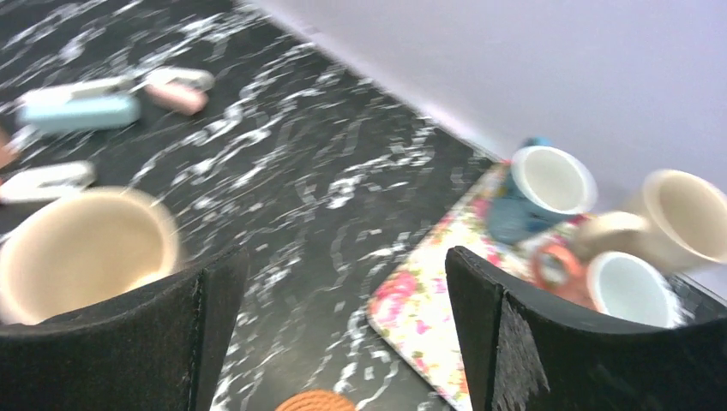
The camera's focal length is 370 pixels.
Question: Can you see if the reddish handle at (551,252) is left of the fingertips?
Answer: no

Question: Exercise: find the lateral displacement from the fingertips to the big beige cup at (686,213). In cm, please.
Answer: right 33.2 cm

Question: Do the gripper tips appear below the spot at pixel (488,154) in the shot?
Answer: yes

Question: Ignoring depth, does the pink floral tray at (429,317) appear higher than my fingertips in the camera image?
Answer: no

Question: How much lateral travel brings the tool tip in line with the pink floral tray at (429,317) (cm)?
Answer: right 7.6 cm

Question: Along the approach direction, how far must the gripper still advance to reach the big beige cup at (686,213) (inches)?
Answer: 5.7 in

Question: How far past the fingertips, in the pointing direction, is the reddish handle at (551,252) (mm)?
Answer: 122 mm

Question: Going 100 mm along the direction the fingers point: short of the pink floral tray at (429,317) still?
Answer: no

